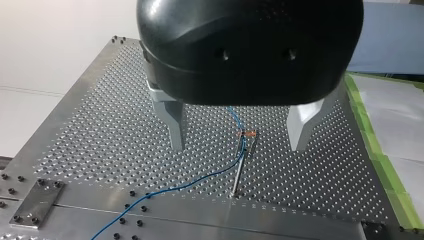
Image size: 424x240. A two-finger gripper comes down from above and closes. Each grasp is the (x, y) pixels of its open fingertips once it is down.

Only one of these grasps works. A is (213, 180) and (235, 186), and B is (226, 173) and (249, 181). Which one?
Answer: B

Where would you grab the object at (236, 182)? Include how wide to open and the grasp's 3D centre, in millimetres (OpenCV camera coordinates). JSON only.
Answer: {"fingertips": [[231, 173], [245, 178]], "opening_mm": 29, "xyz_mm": [45, 92, 594]}

